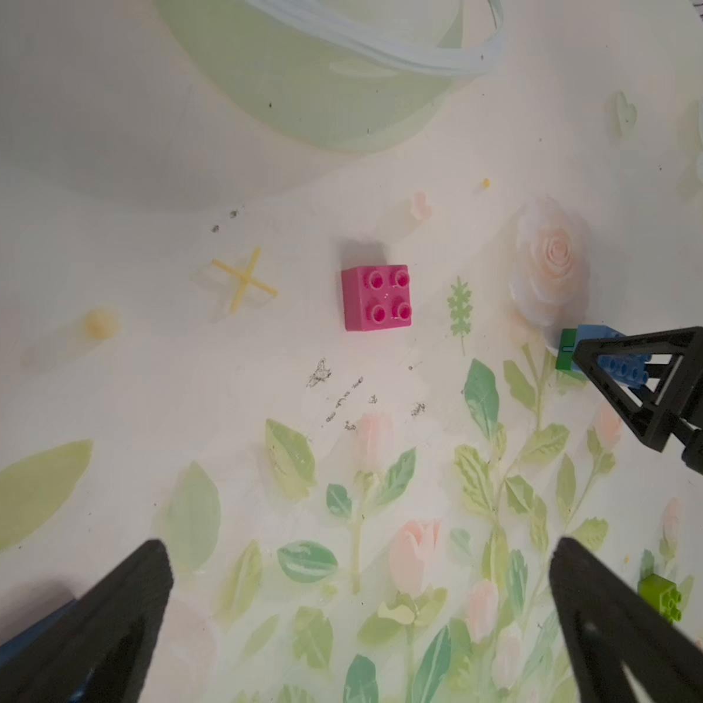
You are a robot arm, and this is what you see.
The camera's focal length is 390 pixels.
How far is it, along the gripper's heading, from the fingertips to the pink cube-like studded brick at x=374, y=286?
Approximately 13 centimeters.

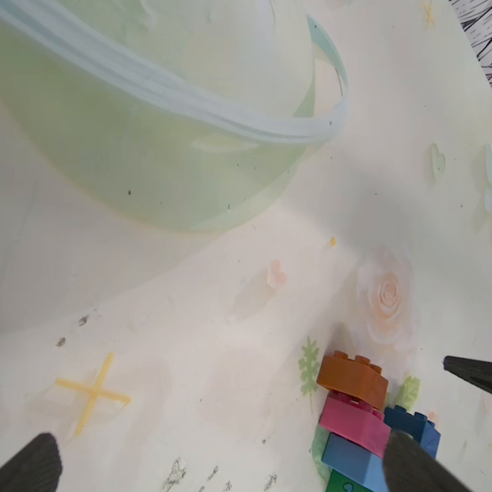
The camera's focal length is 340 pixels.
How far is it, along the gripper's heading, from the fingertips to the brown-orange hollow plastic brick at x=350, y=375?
Approximately 10 centimeters.

